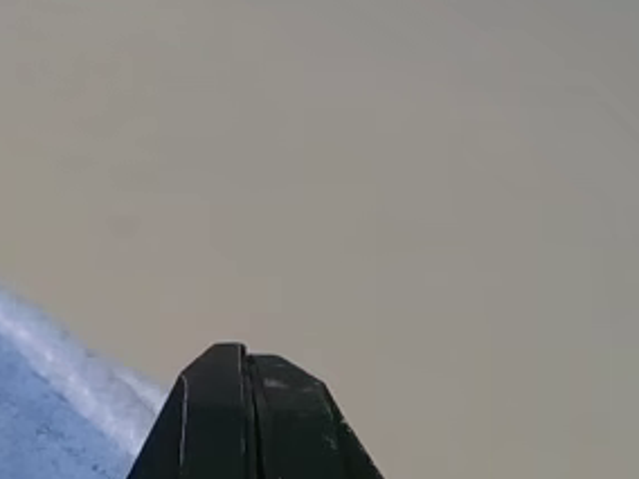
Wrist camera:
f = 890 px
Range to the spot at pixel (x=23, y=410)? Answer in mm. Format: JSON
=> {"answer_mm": 169}
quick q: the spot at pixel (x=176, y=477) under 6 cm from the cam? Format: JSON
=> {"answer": false}
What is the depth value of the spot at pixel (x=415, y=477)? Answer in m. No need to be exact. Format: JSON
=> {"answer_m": 0.19}
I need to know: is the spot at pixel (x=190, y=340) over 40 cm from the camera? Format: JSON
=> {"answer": false}
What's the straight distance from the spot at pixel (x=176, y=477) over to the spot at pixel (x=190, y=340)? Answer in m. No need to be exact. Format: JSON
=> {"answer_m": 0.13}
